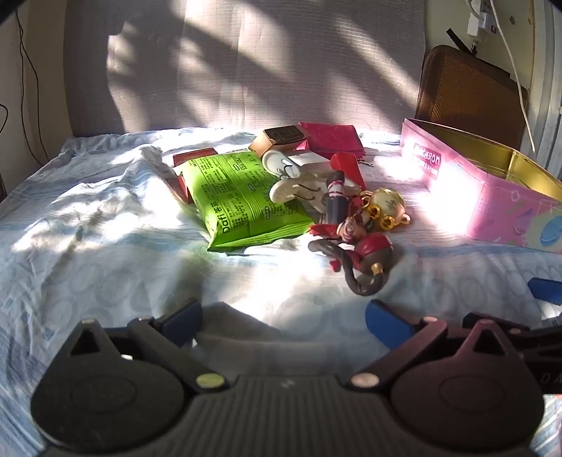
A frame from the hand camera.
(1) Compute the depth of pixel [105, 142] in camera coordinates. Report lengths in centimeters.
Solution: 41.5 centimetres.
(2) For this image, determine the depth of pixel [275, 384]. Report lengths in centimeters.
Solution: 5.8 centimetres.
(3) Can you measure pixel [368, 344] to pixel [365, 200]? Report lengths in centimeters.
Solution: 12.3 centimetres.
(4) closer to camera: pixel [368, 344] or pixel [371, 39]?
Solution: Pixel [368, 344].
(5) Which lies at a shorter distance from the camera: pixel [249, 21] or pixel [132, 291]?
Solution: Pixel [132, 291].
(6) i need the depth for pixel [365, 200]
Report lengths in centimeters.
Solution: 21.1 centimetres.
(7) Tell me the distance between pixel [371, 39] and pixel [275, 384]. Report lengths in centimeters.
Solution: 52.0 centimetres.
